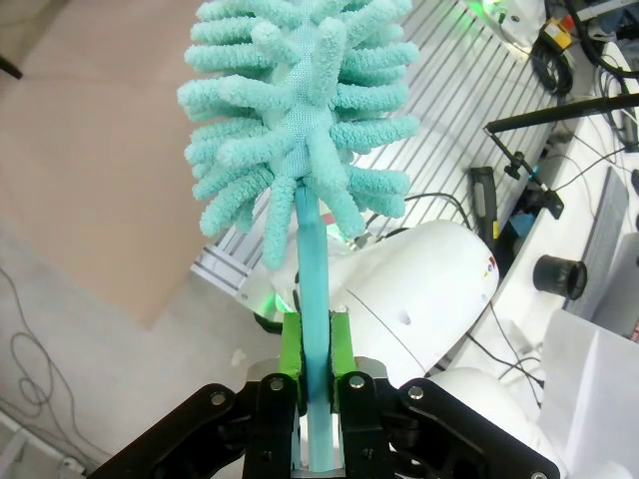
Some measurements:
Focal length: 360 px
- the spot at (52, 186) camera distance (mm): 402
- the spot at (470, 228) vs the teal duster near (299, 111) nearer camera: teal duster near (299, 111)
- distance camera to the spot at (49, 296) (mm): 1180
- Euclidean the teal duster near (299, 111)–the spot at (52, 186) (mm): 481
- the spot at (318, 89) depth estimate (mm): 95
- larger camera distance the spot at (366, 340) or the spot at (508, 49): spot at (508, 49)
